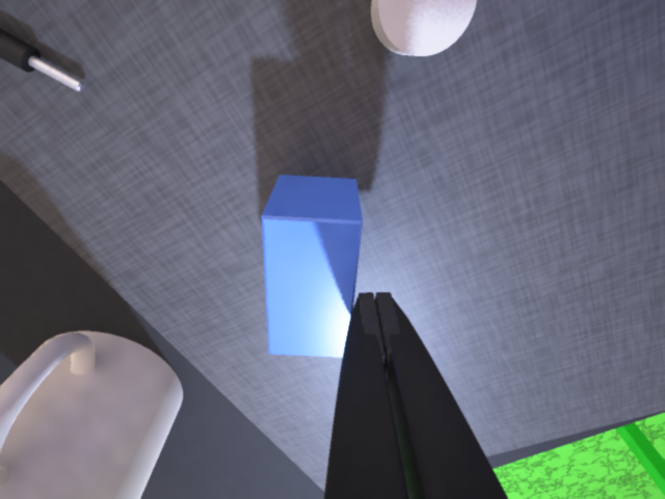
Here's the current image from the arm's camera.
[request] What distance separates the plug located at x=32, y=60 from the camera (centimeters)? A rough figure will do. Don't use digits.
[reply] thirteen centimetres
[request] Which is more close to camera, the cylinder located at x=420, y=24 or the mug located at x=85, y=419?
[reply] the cylinder
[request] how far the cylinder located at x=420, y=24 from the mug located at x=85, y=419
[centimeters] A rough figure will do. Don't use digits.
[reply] twenty-one centimetres
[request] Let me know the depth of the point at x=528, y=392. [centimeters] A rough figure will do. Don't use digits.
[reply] twenty-two centimetres
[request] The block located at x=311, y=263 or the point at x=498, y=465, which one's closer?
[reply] the block located at x=311, y=263
